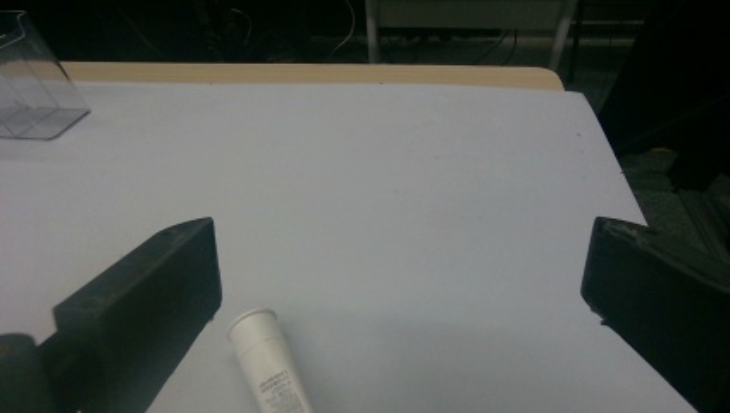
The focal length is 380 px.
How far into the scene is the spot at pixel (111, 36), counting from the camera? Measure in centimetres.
I'd say 117.6 cm.
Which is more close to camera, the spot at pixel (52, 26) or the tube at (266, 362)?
The tube at (266, 362) is in front.
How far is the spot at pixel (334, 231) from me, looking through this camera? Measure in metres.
Approximately 0.256 m.
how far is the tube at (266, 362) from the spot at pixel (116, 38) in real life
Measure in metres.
That's roughly 1.402 m.
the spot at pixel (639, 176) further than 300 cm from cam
no
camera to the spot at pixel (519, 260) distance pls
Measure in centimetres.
22.9 cm, roughly.
